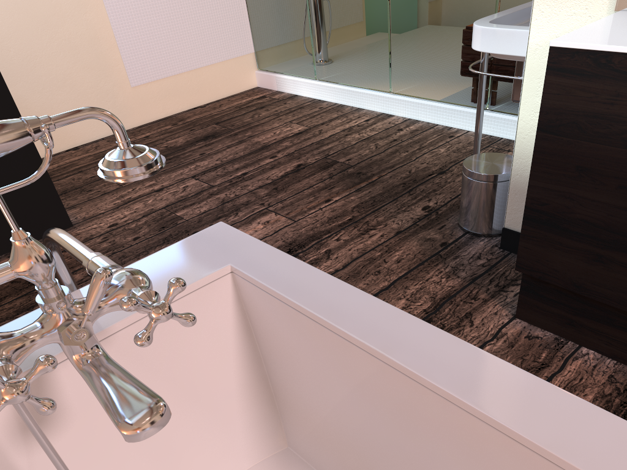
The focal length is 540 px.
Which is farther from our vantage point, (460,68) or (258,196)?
(460,68)

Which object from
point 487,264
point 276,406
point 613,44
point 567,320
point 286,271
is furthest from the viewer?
point 487,264

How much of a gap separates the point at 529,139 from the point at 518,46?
33cm

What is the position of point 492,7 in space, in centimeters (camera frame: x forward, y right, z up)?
(273, 90, 126)

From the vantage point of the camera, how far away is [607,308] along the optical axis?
1481 mm

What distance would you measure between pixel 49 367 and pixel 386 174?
2.37m

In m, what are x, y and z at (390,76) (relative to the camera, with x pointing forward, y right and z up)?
(3.41, 0.48, 1.14)

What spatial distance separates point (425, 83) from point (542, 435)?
295cm

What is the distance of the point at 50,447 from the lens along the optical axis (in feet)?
1.97

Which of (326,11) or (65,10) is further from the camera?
(326,11)

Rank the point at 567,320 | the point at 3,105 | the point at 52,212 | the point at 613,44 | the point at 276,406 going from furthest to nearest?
1. the point at 52,212
2. the point at 3,105
3. the point at 567,320
4. the point at 613,44
5. the point at 276,406

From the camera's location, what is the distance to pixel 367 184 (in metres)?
2.67

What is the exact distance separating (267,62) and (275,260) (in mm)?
3615

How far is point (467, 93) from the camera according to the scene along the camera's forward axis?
306 centimetres

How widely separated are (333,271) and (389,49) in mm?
1863

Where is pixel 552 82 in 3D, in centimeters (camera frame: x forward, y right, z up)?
(126, 55, 40)

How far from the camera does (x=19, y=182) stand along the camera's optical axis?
0.51 m

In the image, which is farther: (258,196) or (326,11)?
(326,11)

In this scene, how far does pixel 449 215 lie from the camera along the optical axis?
92.0 inches

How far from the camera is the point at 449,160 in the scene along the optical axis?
9.26 ft

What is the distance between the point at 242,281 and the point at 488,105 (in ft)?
8.28

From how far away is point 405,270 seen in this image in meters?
2.02

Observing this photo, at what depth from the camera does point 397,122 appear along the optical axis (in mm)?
3374
